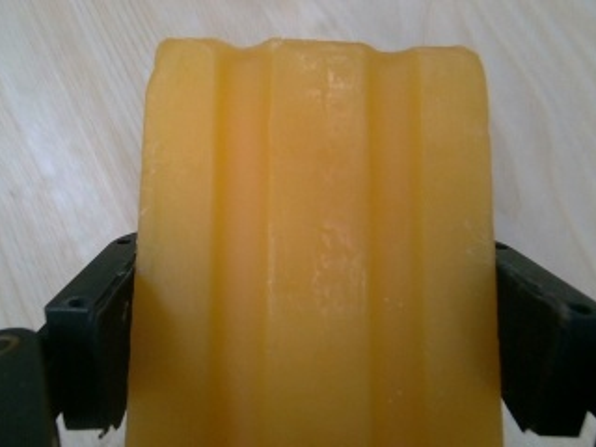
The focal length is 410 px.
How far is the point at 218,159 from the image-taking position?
78 mm

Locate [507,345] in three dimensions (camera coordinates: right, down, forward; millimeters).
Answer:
(38, 22, 77)

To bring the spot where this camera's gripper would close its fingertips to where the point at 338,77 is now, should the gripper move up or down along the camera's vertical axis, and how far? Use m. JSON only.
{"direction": "up", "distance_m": 0.036}

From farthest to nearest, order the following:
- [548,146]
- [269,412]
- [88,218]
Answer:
[548,146]
[88,218]
[269,412]

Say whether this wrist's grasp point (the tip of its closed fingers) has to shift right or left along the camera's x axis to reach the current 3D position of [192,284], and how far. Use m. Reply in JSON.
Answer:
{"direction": "left", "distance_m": 0.019}

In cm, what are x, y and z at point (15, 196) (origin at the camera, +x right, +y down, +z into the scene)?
(-9.4, -0.9, 12.7)

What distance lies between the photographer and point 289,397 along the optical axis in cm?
7.2

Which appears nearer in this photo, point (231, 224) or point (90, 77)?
point (231, 224)

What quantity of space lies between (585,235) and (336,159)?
117 millimetres

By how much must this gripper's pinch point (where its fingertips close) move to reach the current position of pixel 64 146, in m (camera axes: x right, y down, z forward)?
(-0.079, -0.033, 0.018)

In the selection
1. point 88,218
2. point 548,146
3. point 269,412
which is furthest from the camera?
point 548,146

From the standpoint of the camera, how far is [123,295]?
70mm

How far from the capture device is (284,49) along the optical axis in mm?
81

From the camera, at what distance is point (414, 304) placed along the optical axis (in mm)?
77

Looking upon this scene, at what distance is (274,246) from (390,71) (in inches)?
1.70

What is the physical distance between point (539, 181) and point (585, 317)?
0.323ft

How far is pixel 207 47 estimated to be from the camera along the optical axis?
8.0cm

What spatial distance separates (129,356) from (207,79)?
0.056m

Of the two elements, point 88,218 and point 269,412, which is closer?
point 269,412

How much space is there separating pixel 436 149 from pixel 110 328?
0.069m

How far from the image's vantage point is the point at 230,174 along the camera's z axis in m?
0.078

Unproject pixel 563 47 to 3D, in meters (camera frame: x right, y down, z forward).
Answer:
(0.096, -0.064, 0.155)

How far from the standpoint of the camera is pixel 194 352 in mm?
73

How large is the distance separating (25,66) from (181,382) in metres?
0.127

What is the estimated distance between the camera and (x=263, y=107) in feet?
0.261

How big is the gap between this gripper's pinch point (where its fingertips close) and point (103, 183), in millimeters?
70
